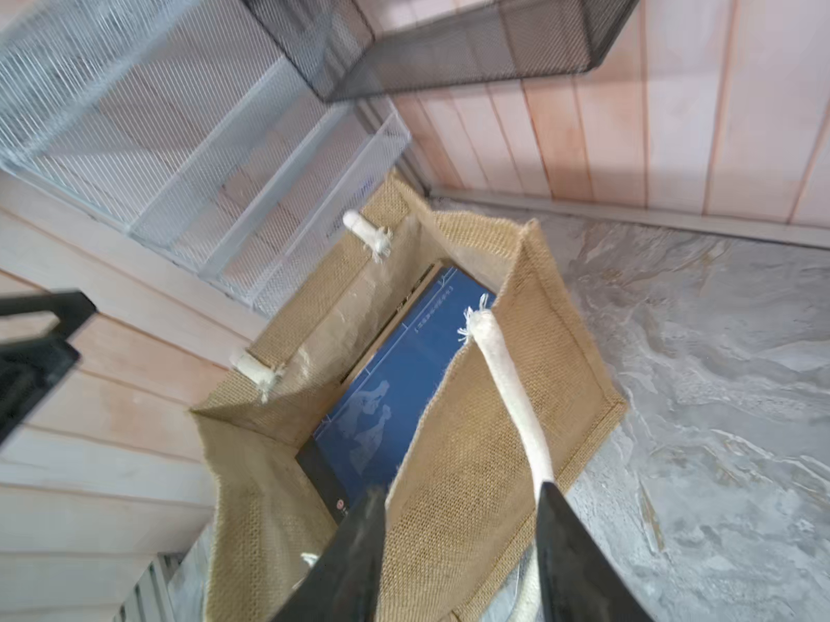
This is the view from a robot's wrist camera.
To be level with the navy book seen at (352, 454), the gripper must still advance 5.5 inches.
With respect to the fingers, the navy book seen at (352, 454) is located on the left.
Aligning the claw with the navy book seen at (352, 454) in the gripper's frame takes 3.6 inches to the left and 5.4 inches down.
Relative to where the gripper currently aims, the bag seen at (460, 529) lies 0.1 inches to the left and 5.3 inches down.
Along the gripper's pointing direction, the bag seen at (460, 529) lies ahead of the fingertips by 3.1 inches.
